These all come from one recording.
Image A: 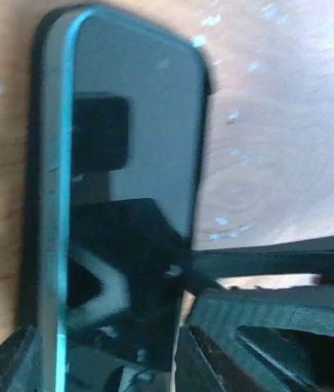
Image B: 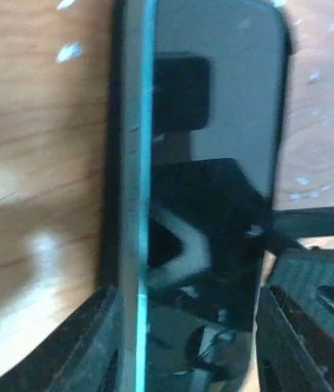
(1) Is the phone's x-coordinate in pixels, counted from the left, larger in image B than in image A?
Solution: yes
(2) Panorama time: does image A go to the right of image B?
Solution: yes
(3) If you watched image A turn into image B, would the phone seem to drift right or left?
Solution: right
